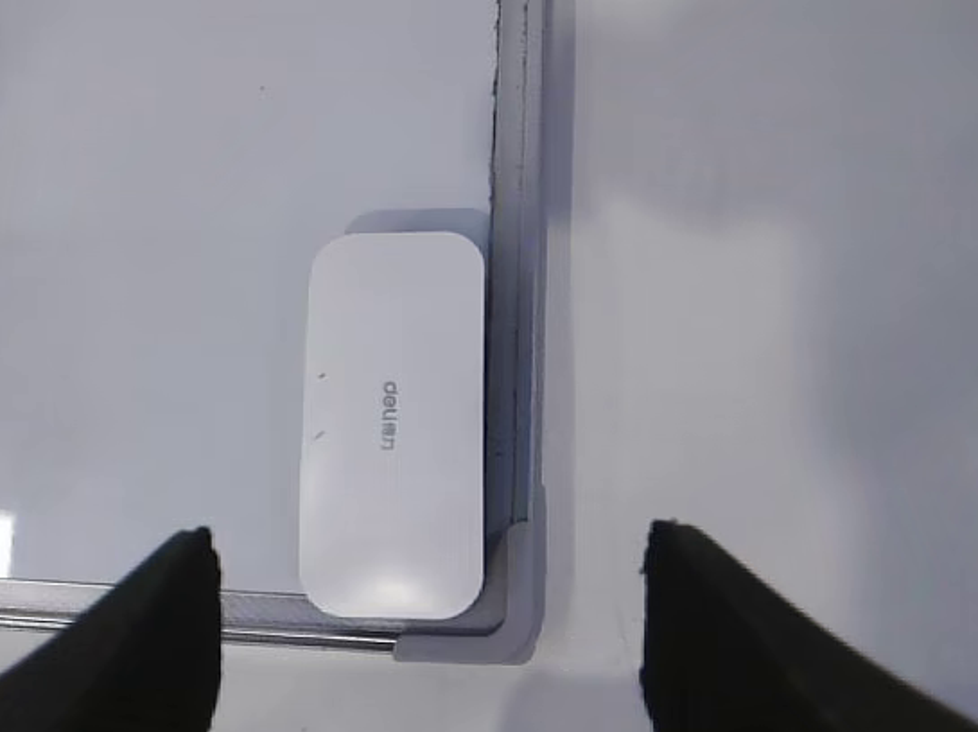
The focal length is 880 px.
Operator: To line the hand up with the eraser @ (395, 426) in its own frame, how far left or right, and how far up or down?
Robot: Left 0.3 inches, down 2.2 inches
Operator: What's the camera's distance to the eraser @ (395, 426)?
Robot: About 11.4 inches
